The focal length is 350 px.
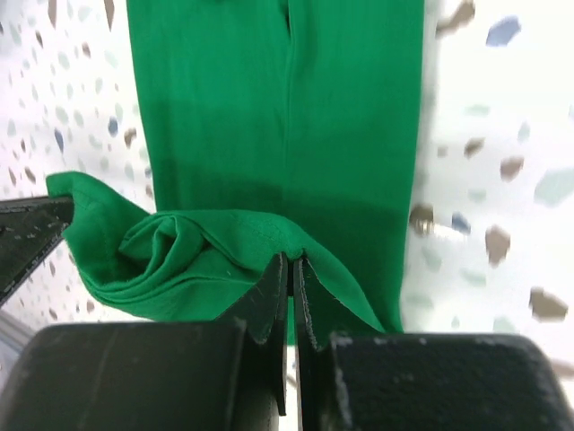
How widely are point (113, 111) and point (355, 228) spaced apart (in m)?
0.231

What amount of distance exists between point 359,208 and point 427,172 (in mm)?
43

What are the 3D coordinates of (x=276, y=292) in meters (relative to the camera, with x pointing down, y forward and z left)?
(0.020, 0.100, 0.005)

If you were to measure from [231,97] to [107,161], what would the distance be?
0.528ft

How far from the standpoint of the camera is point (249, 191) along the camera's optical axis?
0.243 meters

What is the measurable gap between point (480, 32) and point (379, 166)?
0.256ft

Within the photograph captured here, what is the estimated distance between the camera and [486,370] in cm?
3.1

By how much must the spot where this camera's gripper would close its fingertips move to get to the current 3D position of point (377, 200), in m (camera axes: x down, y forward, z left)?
(-0.030, 0.055, -0.049)

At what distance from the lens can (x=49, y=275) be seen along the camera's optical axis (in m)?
0.443

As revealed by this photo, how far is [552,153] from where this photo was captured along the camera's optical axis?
6.47 inches

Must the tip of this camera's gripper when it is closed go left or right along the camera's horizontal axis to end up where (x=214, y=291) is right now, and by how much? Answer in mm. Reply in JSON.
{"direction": "left", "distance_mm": 35}

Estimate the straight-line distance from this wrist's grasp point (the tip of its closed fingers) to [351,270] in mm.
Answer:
82

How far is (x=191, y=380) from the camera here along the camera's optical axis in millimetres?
31

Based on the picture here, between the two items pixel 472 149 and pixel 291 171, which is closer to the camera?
pixel 472 149

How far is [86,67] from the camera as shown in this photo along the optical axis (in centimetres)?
29.9

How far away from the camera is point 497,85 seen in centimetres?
16.7

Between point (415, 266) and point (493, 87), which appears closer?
point (493, 87)

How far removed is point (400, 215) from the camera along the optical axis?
0.201 metres

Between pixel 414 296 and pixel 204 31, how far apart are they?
0.708ft

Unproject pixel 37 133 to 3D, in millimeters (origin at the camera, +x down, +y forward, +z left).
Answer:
(-92, 364, 268)

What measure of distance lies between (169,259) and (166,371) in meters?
0.131

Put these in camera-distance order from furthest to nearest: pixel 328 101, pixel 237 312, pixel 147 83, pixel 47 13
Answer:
pixel 47 13
pixel 147 83
pixel 328 101
pixel 237 312

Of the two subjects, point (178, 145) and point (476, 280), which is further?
point (178, 145)

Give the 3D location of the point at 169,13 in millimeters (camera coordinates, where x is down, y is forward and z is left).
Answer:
(-141, 237, 85)

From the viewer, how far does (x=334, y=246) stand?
0.222 metres

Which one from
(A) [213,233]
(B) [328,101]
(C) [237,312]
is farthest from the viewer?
(B) [328,101]

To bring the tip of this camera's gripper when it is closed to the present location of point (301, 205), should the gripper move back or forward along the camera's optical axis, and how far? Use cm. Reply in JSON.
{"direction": "forward", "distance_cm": 7.6}
